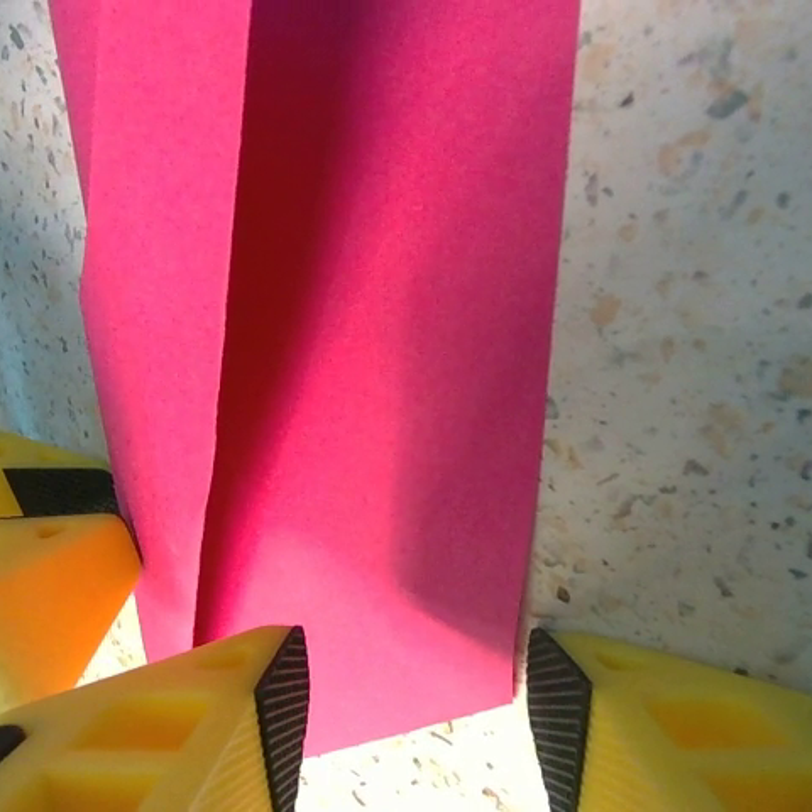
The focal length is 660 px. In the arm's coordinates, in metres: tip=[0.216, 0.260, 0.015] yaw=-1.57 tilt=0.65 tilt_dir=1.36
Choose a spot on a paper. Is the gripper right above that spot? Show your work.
Paper: pixel (396, 185)
Where the gripper would land: (457, 625)
Error right in the image ≈ -0.009 m
Error up in the image ≈ 0.063 m
Image right, in the arm's axes = (cos(yaw), sin(yaw)) = (cos(-1.57), sin(-1.57)) = (0.001, -1.000)
Image up, in the arm's axes = (-sin(yaw), cos(yaw)) = (1.000, 0.001)
Move = error right × image right + error up × image up = -0.009 × (0.001, -1.000) + 0.063 × (1.000, 0.001) = (0.063, 0.009) m
Goal = tip + move = (0.216, 0.260) + (0.063, 0.009) = (0.279, 0.269) m
Length of the move = √(0.063² + 0.009²) = 0.064 m
Lined up (within 0.02 m)? 0.064 ≥ 0.02, so no
